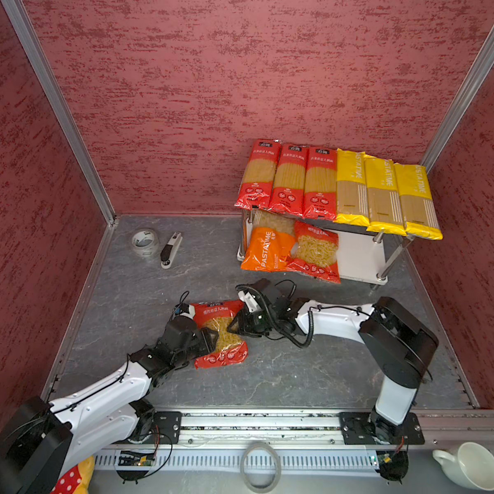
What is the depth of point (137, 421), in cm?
63.5
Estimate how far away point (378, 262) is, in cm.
101.7
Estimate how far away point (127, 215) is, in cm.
124.6
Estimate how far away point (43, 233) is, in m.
0.850
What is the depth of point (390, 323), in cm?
53.5
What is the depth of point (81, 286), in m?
1.063
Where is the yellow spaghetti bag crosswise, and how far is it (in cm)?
(353, 193), 78.0 cm
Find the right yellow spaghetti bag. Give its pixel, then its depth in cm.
(419, 212), 73.6 cm
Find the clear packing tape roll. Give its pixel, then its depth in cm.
(145, 241), 114.2 cm
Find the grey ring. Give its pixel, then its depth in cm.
(263, 444), 74.2 cm
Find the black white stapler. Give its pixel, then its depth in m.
(168, 251), 1.056 m
